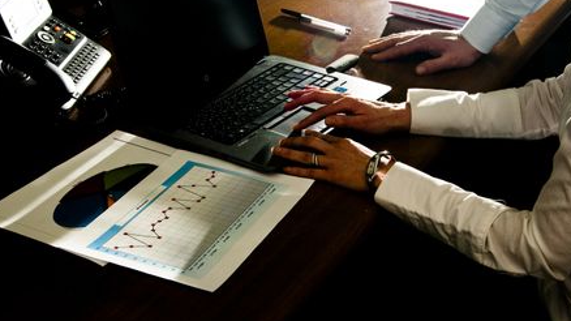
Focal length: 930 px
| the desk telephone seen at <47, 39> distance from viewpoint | 1.31 metres |
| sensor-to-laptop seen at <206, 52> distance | 1.27 metres |
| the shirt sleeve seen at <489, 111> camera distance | 1.25 metres |
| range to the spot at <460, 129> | 1.23 metres |
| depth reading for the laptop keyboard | 1.25 metres |
